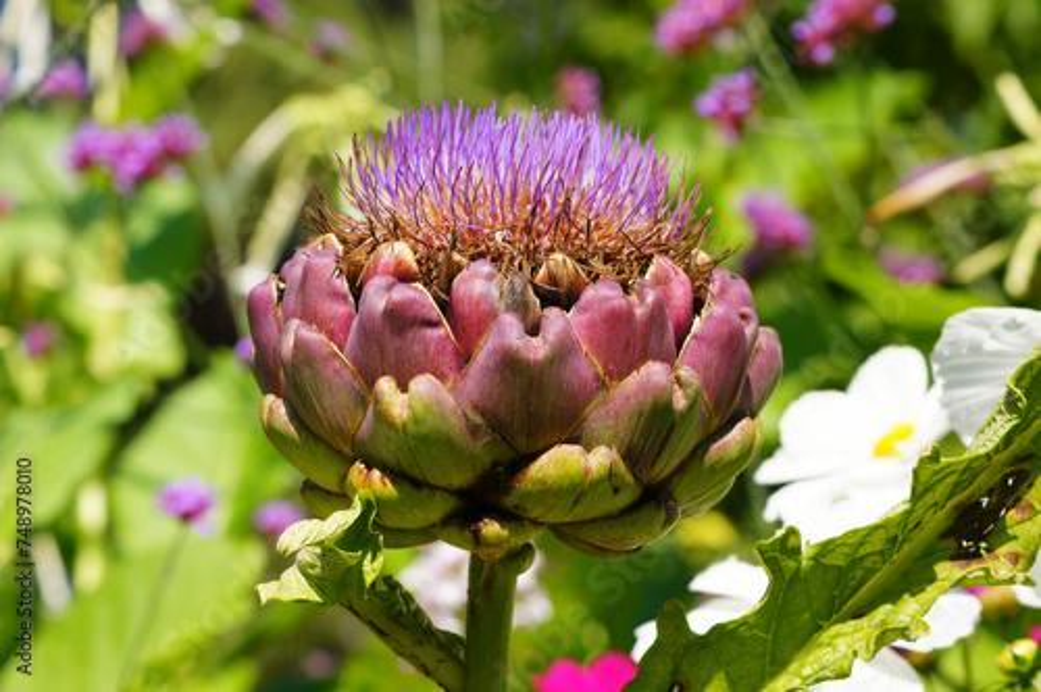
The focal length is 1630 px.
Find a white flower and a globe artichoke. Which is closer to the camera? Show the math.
White flower: at (854, 447), depth ≈ 44.3 cm
Globe artichoke: at (511, 338), depth ≈ 35.7 cm
Compare the depths: 35.7 < 44.3
Closer: globe artichoke
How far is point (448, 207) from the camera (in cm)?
39.3
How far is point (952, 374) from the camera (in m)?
0.392
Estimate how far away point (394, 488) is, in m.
0.359
